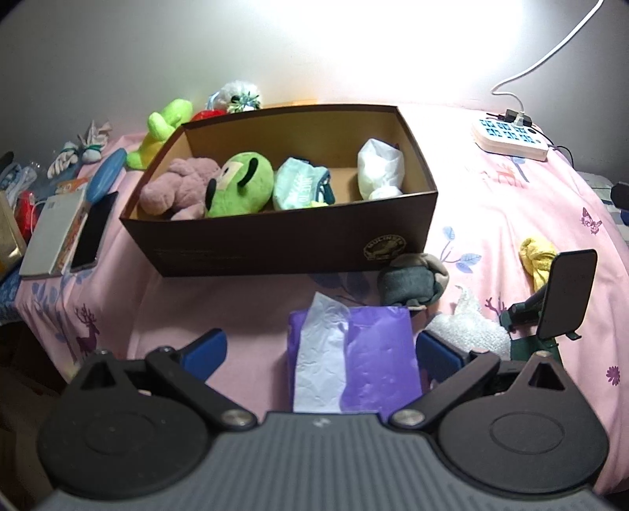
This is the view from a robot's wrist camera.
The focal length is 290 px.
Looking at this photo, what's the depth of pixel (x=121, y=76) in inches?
~18.9 inches
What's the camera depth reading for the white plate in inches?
No white plate in view
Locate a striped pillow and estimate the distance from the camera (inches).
Striped pillow not found
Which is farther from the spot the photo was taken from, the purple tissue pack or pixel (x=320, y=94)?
Pixel (x=320, y=94)
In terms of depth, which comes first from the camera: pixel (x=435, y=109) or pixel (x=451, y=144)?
Pixel (x=451, y=144)
